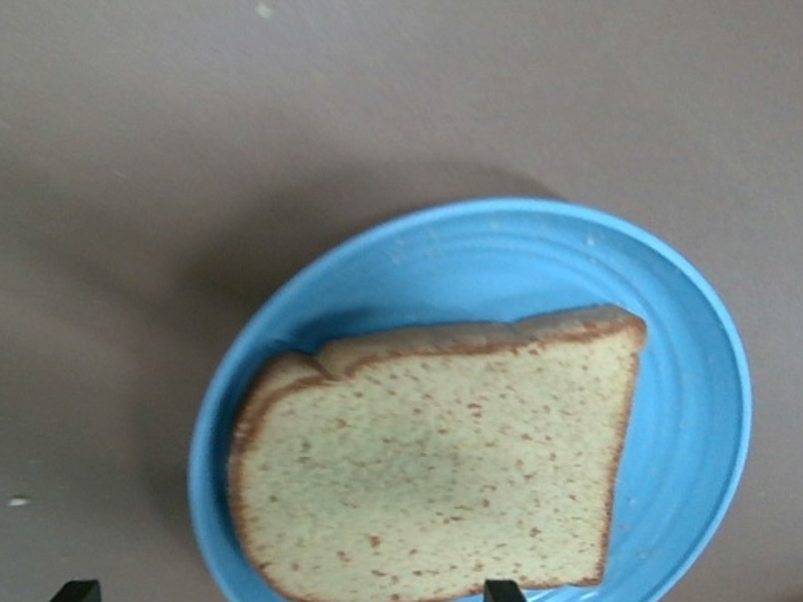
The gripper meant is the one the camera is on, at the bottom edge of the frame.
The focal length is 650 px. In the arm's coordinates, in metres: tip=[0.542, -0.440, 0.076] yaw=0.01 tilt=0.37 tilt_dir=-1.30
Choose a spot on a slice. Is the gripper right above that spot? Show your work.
Slice: pixel (413, 466)
Going straight down, the gripper lands at: (287, 466)
Error right in the image ~ 0.043 m
Error up in the image ~ -0.005 m
Image right, in the arm's axes = (cos(yaw), sin(yaw)) = (cos(0.01), sin(0.01)) = (1.000, 0.010)
Image up, in the arm's axes = (-sin(yaw), cos(yaw)) = (-0.010, 1.000)
Move = error right * image right + error up * image up = 0.043 * (1.000, 0.010) + (-0.005) * (-0.010, 1.000) = (0.043, -0.005) m
New position = tip + move = (0.542, -0.440) + (0.043, -0.005) = (0.585, -0.445) m
Distance to move = sqrt(0.043**2 + (-0.005)**2) = 0.043 m
Lined up (within 0.02 m)? 0.043 >= 0.02, so no
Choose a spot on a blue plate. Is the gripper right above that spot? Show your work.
Blue plate: pixel (483, 259)
Going straight down, the gripper lands at: (287, 466)
Error right in the image ~ 0.068 m
Error up in the image ~ 0.061 m
Image right, in the arm's axes = (cos(yaw), sin(yaw)) = (cos(0.01), sin(0.01)) = (1.000, 0.010)
Image up, in the arm's axes = (-sin(yaw), cos(yaw)) = (-0.010, 1.000)
Move = error right * image right + error up * image up = 0.068 * (1.000, 0.010) + 0.061 * (-0.010, 1.000) = (0.067, 0.062) m
New position = tip + move = (0.542, -0.440) + (0.067, 0.062) = (0.609, -0.378) m
Distance to move = sqrt(0.067**2 + 0.062**2) = 0.091 m
Lined up (within 0.02 m)? 0.091 >= 0.02, so no
